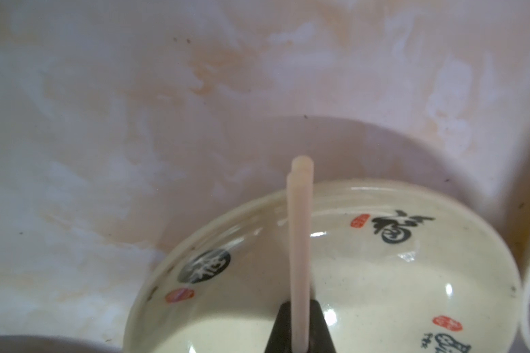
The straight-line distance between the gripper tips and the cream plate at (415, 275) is 52 millimetres.
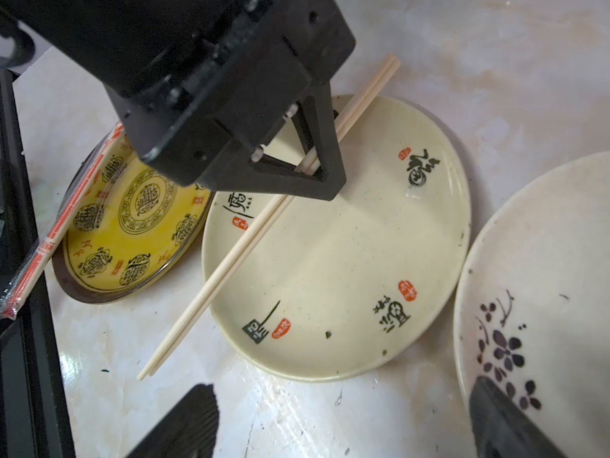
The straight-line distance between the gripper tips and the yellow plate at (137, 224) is 224 millimetres.
